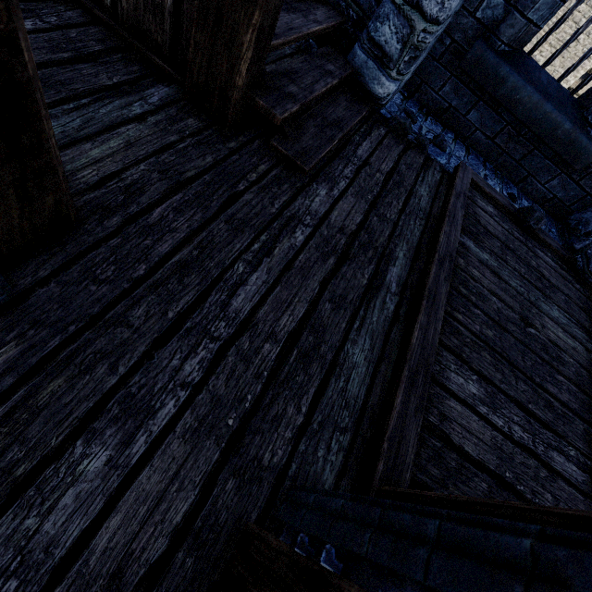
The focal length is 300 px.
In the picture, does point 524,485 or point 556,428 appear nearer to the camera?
point 524,485

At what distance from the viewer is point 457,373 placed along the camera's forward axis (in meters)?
1.83

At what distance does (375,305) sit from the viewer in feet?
6.28

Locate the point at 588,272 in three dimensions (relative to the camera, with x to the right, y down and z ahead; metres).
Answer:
(3.19, -0.26, 3.23)

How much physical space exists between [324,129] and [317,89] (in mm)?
290

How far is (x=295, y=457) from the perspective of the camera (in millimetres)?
1296

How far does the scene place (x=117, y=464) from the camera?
104cm

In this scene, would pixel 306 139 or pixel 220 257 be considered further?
pixel 306 139

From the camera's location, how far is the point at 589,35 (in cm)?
2223

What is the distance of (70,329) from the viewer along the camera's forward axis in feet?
3.79

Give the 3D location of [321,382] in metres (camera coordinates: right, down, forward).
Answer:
(0.13, 0.44, 1.51)

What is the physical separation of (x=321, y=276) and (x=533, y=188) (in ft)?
12.7

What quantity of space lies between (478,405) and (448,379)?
0.25 m

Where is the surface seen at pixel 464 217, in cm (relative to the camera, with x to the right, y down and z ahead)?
(160, -74, 281)

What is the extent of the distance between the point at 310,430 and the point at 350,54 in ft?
11.0

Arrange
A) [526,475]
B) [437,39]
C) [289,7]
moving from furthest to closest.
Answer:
[437,39] > [289,7] > [526,475]

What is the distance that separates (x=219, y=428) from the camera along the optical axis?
1221 millimetres

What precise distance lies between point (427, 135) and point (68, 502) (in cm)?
427

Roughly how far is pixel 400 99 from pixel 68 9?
3290mm

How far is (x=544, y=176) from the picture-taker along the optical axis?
379 cm

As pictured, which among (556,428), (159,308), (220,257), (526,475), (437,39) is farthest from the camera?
(437,39)

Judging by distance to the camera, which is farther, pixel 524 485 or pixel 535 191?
pixel 535 191

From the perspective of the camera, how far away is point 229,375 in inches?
52.5
